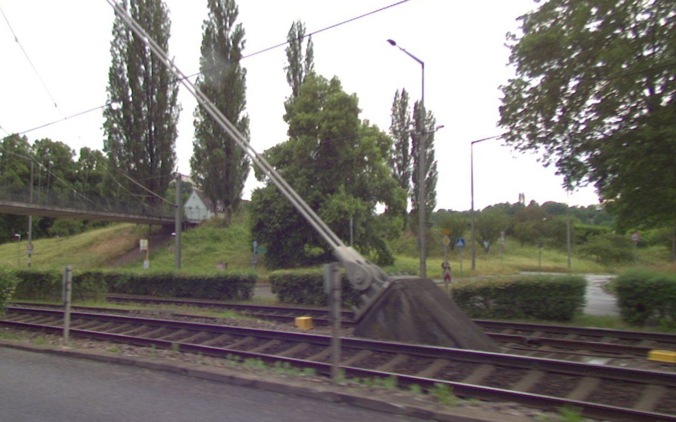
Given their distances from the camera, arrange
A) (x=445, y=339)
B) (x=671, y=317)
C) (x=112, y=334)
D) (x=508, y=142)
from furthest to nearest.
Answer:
(x=508, y=142), (x=671, y=317), (x=112, y=334), (x=445, y=339)

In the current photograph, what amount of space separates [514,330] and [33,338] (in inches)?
417

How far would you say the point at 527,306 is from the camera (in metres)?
14.2

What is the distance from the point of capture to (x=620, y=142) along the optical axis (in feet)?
73.5

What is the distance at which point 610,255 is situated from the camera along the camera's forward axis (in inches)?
3161

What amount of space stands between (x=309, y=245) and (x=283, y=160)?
770 cm

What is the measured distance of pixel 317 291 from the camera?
18147 mm

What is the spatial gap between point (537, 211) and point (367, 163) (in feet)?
167

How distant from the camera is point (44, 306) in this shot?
15772 mm

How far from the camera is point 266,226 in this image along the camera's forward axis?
4121cm

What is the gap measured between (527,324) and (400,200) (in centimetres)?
3165

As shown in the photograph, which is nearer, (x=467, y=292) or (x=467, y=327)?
(x=467, y=327)

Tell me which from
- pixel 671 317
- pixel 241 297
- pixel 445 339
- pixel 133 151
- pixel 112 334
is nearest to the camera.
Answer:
pixel 445 339

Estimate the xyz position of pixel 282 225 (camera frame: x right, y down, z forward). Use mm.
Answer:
(-4179, 1022, 41097)

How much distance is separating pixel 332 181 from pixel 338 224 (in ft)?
15.0

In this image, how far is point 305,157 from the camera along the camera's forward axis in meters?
41.3

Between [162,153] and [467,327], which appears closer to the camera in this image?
[467,327]

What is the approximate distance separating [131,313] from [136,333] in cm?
213

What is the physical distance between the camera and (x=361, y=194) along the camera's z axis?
44.6 metres

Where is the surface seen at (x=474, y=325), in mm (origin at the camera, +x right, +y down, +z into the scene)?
(2468, 2049, 10479)

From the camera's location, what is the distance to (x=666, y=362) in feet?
30.1

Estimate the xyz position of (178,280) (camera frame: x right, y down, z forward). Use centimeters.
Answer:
(-653, 278, 2176)

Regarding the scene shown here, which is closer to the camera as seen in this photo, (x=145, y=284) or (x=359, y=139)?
(x=145, y=284)
